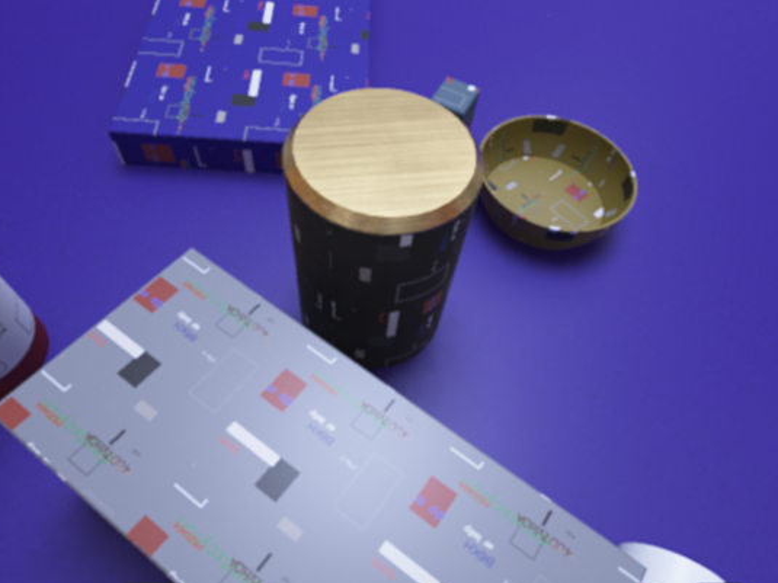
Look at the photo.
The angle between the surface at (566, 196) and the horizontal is 0 degrees.
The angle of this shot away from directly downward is 35 degrees.
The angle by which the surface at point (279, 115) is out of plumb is 90 degrees.
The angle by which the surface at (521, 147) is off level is 64 degrees.
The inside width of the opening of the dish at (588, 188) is 92 mm.
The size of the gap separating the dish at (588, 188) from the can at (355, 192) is 53 mm.
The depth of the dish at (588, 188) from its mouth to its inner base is 25 mm.
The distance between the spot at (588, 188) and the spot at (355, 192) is 220 mm.
